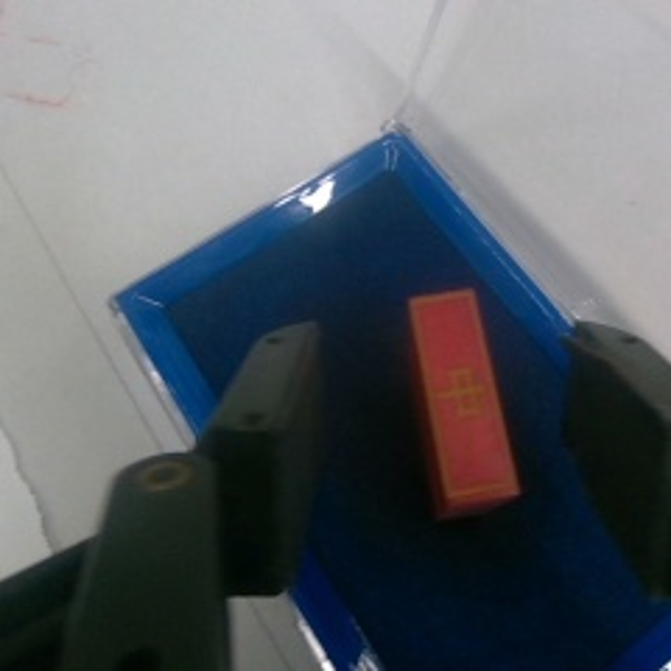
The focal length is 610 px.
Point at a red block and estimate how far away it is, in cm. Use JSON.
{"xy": [462, 403], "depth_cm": 9.8}
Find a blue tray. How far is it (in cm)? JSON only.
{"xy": [219, 280], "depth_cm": 14.4}
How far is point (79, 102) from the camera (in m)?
0.18
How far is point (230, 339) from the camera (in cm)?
13.9
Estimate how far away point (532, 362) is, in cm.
13.5
